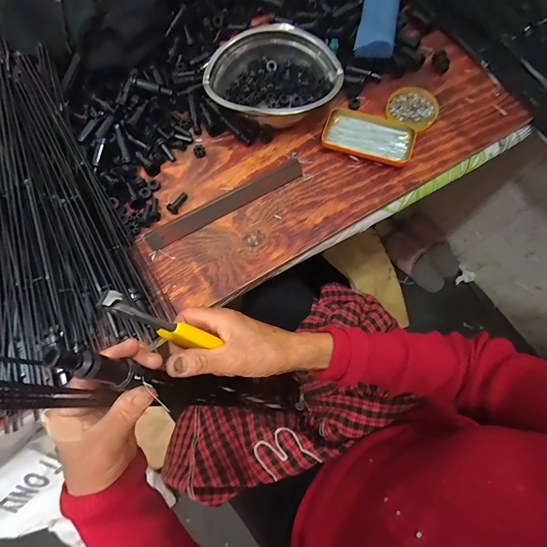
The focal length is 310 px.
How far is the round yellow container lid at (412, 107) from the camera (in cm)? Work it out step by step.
Endpoints: (390, 95), (436, 119)
Physical span ≈ 8.6 cm
Apparent span = √((436 − 390)² + (119 − 95)²) = 52 px
Distance = focal length × physical span ÷ apparent span = 310 × 8.6 ÷ 52 = 51.3 cm
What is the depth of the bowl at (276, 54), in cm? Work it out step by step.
Endpoints: (202, 76), (343, 76)
Physical span ≈ 22.8 cm
Apparent span = 343 − 202 = 141 px
Distance = focal length × physical span ÷ apparent span = 310 × 22.8 ÷ 141 = 50.1 cm
